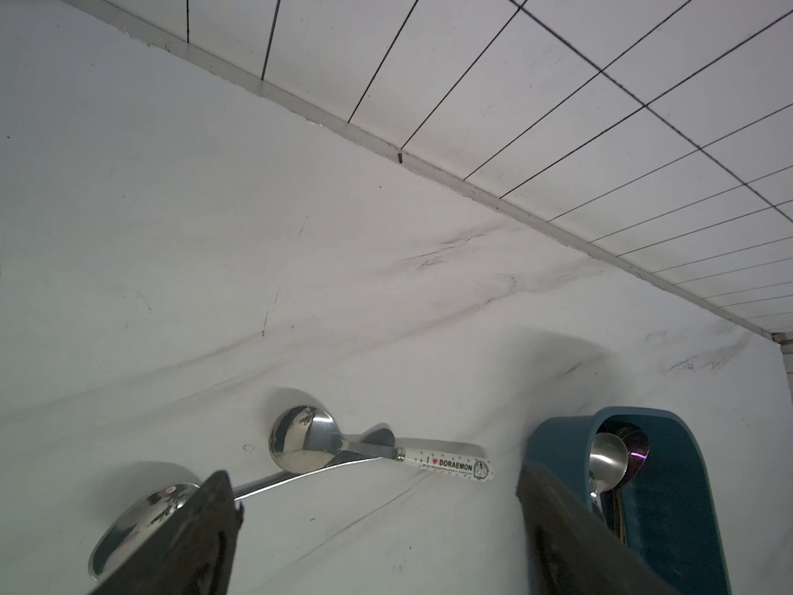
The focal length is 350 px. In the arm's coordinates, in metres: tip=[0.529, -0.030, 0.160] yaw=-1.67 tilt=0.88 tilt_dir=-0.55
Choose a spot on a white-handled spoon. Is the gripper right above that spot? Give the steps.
White-handled spoon: at (305, 445)
Where the gripper would land: (264, 435)
Gap right in the image ≈ 0.026 m
Gap up in the image ≈ -0.006 m
Image right, in the arm's axes = (cos(yaw), sin(yaw)) = (cos(-1.67), sin(-1.67)) = (-0.099, -0.995)
Image up, in the arm's axes = (-sin(yaw), cos(yaw)) = (0.995, -0.099)
Move = gap right × image right + gap up × image up = 0.026 × (-0.099, -0.995) + (-0.006) × (0.995, -0.099) = (-0.009, -0.025) m
Goal = tip + move = (0.529, -0.030) + (-0.009, -0.025) = (0.520, -0.055) m
Length of the move = √((-0.009)² + (-0.025)²) = 0.027 m
Lined up (within 0.02 m)? 0.027 ≥ 0.02, so no
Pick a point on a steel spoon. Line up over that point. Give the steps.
Steel spoon: at (144, 521)
Where the gripper would land: (264, 435)
Gap right in the image ≈ -0.057 m
Gap up in the image ≈ -0.033 m
Image right, in the arm's axes = (cos(yaw), sin(yaw)) = (cos(-1.67), sin(-1.67)) = (-0.099, -0.995)
Image up, in the arm's axes = (-sin(yaw), cos(yaw)) = (0.995, -0.099)
Move = gap right × image right + gap up × image up = -0.057 × (-0.099, -0.995) + (-0.033) × (0.995, -0.099) = (-0.027, 0.060) m
Goal = tip + move = (0.529, -0.030) + (-0.027, 0.060) = (0.502, 0.030) m
Length of the move = √((-0.027)² + 0.060²) = 0.066 m
Lined up to begin with (within 0.02 m)? 0.066 ≥ 0.02, so no
